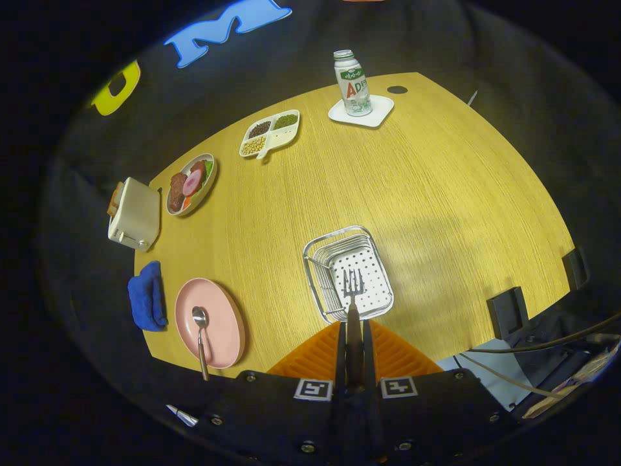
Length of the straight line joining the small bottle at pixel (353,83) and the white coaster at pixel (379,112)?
Straight-line distance, the small bottle at pixel (353,83) to the white coaster at pixel (379,112): 11.3 cm.

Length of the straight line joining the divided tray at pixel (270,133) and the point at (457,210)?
Straight-line distance, the divided tray at pixel (270,133) to the point at (457,210): 47.5 cm.

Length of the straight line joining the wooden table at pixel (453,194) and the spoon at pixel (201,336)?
Straight-line distance, the wooden table at pixel (453,194) to the spoon at pixel (201,336): 56.9 cm.

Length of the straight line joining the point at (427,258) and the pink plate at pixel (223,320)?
Straight-line distance, the point at (427,258) to the pink plate at pixel (223,320): 36.8 cm.

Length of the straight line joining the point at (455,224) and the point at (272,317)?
Straight-line distance, the point at (455,224) to the point at (272,317): 33.3 cm.

